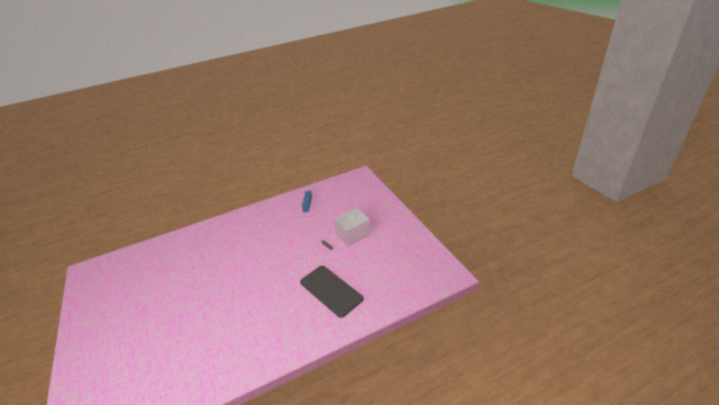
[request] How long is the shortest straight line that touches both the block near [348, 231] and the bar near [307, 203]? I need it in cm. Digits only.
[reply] 13.1
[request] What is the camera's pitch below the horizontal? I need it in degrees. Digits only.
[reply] 38
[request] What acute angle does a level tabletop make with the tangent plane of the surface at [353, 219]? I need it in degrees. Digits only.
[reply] 0
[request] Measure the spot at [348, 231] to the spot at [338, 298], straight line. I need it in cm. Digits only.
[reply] 18.3
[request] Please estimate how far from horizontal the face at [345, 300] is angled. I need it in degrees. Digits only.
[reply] 0
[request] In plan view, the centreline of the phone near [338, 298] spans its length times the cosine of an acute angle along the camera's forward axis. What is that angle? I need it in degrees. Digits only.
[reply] 40
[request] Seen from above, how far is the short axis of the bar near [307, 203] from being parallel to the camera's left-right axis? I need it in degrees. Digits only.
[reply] 6
